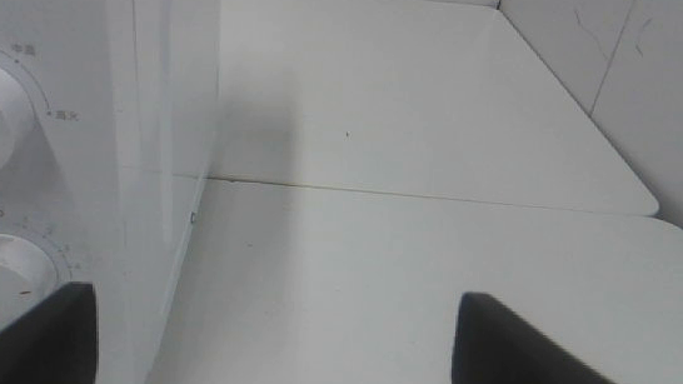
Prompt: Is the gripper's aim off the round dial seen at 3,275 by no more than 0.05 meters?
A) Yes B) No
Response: B

